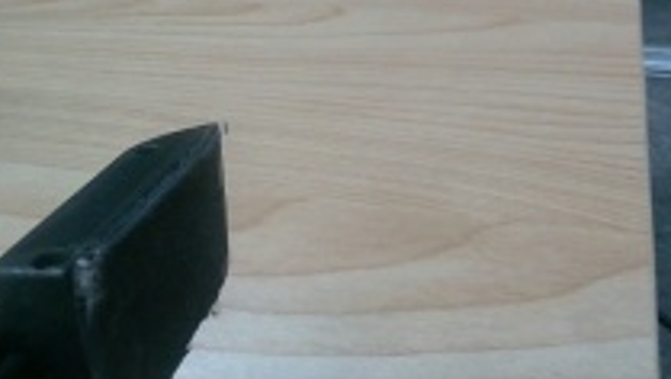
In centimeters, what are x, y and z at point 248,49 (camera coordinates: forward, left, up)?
(24.8, 3.0, 4.9)

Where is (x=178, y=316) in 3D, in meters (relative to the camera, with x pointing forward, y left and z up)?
(0.087, 0.018, -0.015)

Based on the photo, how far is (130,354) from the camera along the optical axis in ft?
0.248

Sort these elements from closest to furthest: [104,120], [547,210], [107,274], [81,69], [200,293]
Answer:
1. [107,274]
2. [200,293]
3. [547,210]
4. [104,120]
5. [81,69]

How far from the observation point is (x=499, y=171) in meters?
0.187

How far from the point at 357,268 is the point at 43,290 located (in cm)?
10.9

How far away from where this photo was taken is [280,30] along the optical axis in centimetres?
25.5

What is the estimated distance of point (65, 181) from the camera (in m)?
0.209

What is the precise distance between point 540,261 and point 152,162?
105 millimetres

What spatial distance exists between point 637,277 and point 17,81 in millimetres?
208

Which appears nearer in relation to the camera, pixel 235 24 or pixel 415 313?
pixel 415 313

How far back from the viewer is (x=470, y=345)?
0.151 metres

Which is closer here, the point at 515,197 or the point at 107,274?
the point at 107,274

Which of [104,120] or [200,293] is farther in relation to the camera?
[104,120]

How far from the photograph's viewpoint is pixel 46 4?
0.952 feet

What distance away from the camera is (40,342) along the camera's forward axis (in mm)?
69

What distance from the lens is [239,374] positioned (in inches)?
6.11

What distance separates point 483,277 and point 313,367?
0.143 feet

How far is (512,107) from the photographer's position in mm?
206

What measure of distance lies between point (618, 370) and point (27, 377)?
11.4cm

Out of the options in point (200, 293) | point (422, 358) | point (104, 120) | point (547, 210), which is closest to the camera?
point (200, 293)

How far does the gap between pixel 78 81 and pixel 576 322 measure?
0.180 m

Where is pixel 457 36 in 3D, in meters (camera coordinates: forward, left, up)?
(0.238, -0.043, 0.053)
